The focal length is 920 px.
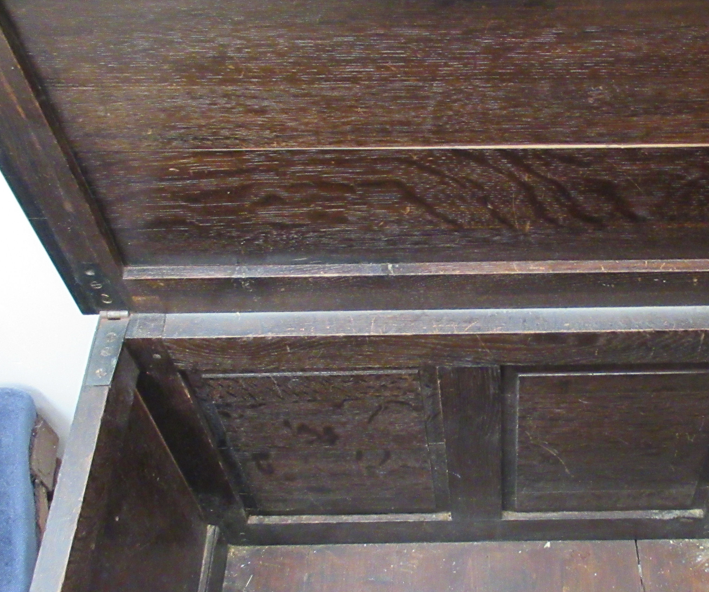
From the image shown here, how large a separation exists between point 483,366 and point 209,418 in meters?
0.40

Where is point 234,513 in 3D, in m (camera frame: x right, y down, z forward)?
(-0.19, 0.34, 1.46)

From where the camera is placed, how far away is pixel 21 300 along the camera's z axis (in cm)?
131

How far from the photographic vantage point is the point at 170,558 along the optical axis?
1320mm

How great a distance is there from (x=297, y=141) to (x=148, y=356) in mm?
380

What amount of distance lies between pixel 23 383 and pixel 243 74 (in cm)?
75

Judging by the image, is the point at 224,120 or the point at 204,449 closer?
the point at 224,120

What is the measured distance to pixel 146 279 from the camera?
1.15m

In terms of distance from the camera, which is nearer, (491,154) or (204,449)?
(491,154)

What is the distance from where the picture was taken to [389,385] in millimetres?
1244

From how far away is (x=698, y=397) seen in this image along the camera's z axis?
1227 millimetres

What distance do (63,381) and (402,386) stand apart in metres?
0.55

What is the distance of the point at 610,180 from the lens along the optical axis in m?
1.01

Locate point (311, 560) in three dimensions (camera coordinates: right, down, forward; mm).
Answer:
(-71, 434, 1499)

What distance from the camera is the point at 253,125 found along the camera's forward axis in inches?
38.8

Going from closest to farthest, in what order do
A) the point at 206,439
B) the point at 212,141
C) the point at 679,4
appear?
1. the point at 679,4
2. the point at 212,141
3. the point at 206,439

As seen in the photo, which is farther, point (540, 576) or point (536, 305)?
point (540, 576)

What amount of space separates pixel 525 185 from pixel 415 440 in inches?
18.4

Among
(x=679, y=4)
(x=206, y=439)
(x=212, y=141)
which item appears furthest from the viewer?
(x=206, y=439)

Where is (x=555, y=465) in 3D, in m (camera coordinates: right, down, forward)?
(0.30, 0.25, 1.35)

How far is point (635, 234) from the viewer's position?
1074mm

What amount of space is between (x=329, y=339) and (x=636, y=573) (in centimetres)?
67

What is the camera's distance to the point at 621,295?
112 cm
